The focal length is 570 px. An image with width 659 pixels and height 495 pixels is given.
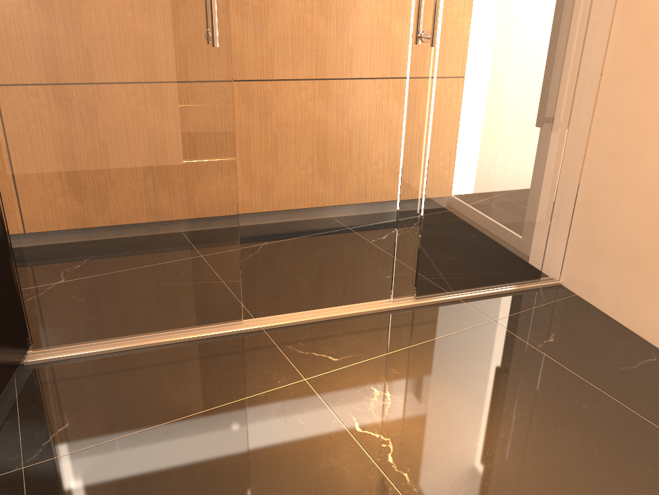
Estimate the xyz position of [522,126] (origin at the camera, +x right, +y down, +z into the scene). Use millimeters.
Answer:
(888, -556, 2629)

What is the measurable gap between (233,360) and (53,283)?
0.77 meters

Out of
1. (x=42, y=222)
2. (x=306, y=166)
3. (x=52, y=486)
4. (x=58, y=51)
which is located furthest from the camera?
(x=306, y=166)

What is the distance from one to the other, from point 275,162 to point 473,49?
1.57m

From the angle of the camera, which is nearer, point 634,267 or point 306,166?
point 634,267

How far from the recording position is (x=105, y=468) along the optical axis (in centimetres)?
181

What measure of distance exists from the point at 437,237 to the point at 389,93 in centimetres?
136

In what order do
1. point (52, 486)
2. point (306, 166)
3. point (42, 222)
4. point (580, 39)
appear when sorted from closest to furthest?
point (52, 486) < point (42, 222) < point (580, 39) < point (306, 166)

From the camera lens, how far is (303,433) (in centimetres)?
198

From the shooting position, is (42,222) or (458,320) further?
(458,320)

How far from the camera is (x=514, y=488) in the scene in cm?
178

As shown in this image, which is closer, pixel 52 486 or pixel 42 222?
pixel 52 486

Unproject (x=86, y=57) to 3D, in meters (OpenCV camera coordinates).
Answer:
(-0.85, -0.66, 1.99)

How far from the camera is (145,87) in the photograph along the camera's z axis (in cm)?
209

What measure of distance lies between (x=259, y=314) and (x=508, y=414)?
1209mm

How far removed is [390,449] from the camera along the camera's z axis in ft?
6.29

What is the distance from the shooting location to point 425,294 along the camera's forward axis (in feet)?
9.28

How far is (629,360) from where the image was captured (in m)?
2.43

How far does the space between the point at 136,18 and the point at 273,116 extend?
5.08 ft

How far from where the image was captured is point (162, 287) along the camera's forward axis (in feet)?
7.89

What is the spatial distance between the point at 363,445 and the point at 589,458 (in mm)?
750

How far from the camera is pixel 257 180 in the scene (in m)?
3.63

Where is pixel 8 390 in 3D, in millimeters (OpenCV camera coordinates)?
(-1212, 538, 2156)
